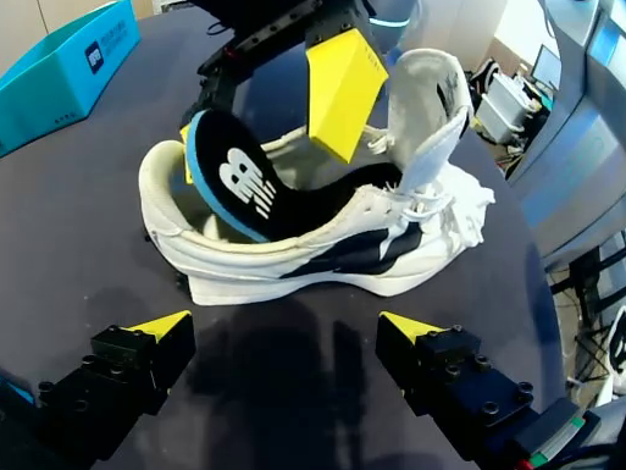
I want to know how far the spot at (348,148) is from the camera. Use cm. A rough figure will do. 8
Can you tell me which is farther away, the spot at (245,49) or the spot at (356,318)? spot at (356,318)
The spot at (187,21) is further than the spot at (184,336) by how much, in cm? A rough figure will do. 38
What's the depth to the spot at (150,319), in cm? A rough figure will do. 17
Work out how far the spot at (416,94) is from the camera's viewpoint. Use cm. A rough figure will do. 11
